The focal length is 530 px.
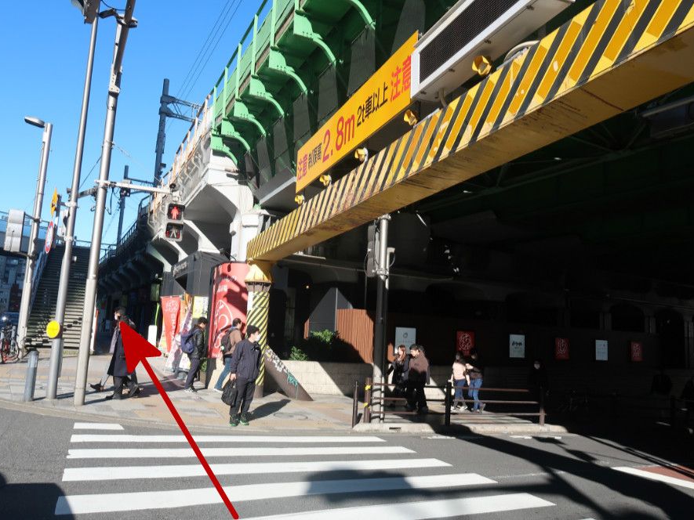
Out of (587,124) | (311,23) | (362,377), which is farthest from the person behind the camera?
(362,377)

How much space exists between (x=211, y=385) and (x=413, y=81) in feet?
39.3

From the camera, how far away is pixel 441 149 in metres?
7.19

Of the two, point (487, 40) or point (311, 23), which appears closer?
point (487, 40)

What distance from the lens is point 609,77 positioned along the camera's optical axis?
16.3 feet

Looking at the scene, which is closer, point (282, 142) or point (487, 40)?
point (487, 40)

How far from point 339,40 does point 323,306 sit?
1038cm

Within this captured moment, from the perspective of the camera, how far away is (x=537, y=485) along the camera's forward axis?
7505 millimetres

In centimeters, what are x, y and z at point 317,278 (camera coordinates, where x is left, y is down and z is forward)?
(108, 68, 1970)

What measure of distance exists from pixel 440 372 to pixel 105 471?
14.5 meters

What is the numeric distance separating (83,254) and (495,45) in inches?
1853

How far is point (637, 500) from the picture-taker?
7116 mm

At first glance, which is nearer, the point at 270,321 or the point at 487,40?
the point at 487,40

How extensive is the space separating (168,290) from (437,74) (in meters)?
24.2

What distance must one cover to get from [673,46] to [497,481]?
229 inches

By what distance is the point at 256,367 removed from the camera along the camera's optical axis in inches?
404

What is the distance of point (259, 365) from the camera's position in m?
10.4

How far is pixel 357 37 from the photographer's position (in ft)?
35.5

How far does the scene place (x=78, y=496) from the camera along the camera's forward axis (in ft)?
18.2

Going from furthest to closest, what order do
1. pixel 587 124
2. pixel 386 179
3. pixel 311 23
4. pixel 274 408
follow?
pixel 274 408
pixel 311 23
pixel 386 179
pixel 587 124

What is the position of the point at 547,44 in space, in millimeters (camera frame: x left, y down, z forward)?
(-2159, -2327, 5782)

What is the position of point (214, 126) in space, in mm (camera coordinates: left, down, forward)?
(4337, -4371, 17316)

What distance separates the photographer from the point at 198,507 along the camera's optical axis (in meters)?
5.46
